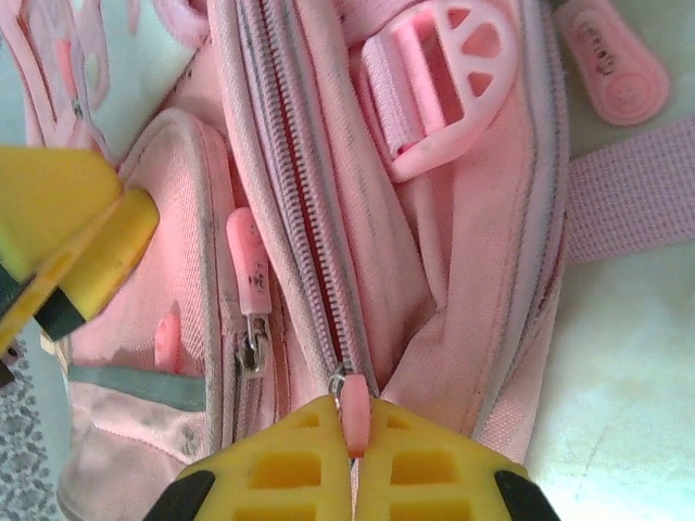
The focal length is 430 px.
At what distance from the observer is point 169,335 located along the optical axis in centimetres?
15.1

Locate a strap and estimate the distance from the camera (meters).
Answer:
[635,201], 0.098 meters

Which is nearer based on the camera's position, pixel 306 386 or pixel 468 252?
pixel 468 252

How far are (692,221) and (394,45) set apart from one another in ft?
0.247

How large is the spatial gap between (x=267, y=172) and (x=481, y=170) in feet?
0.165

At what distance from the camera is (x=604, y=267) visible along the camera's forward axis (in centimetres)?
10.4

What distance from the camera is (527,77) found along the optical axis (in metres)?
0.087

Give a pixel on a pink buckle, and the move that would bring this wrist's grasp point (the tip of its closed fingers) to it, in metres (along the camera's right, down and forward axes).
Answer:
[440,76], offset (0.020, -0.077, 0.001)

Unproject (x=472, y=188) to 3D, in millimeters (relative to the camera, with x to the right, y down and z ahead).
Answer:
(29, -18, 99)

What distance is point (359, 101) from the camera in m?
0.102

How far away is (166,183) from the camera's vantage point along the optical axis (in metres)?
0.147

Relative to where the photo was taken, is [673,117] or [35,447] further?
[35,447]

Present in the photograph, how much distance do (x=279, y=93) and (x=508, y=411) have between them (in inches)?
3.83

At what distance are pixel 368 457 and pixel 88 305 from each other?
0.524ft

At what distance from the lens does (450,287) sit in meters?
0.101

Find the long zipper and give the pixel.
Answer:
(299, 185)

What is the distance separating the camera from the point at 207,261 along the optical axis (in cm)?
12.4

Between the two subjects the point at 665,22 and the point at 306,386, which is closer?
the point at 665,22

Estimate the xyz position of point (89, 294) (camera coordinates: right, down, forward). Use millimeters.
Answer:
(-108, 12, 177)

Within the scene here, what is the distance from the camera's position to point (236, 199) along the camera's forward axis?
0.129 meters
